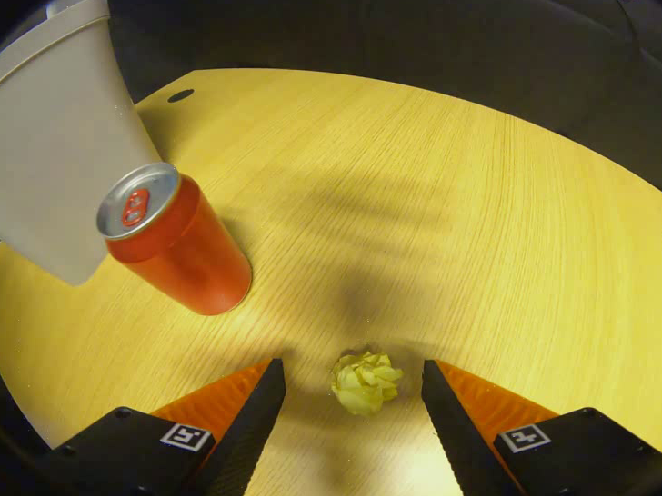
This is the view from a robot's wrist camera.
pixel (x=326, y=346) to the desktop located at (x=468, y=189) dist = 7.5 inches.
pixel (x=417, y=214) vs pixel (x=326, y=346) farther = Pixel (x=417, y=214).
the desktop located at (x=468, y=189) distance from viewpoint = 9.2 inches.
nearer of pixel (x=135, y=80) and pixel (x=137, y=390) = Pixel (x=137, y=390).
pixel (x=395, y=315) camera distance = 7.1 inches.
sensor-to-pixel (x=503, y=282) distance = 7.3 inches.
